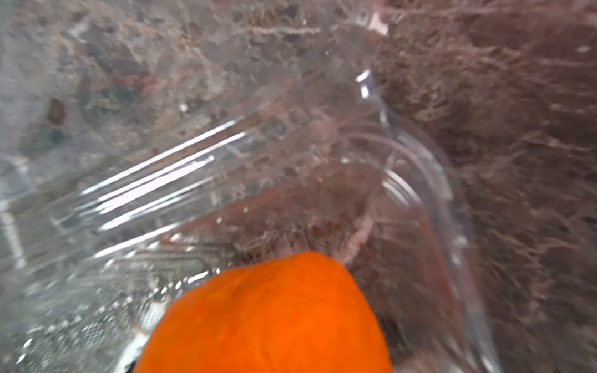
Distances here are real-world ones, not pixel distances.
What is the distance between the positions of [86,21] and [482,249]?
0.521 ft

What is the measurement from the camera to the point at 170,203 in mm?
132

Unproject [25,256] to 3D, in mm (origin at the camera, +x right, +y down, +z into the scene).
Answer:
(-109, 26, 136)

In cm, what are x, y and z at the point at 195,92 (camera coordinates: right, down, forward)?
(-3.8, -3.2, 13.1)

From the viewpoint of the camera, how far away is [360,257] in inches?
4.99

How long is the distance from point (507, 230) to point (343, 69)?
0.225 ft

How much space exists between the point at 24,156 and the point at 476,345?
17.3cm

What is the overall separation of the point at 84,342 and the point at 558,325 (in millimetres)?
158

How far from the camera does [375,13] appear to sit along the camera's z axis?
0.126 m

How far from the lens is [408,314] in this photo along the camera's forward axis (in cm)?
12.6

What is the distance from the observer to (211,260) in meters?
0.131

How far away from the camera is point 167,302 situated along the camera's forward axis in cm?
13.2

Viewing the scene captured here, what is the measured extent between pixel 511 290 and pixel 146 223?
0.397 feet

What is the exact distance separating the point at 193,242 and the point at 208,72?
5.7 cm

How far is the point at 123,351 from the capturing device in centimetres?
13.3

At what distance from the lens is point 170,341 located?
0.232 ft

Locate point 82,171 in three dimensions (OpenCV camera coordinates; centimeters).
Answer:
(-8.4, -0.5, 13.4)

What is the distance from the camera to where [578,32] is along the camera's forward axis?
0.122 meters
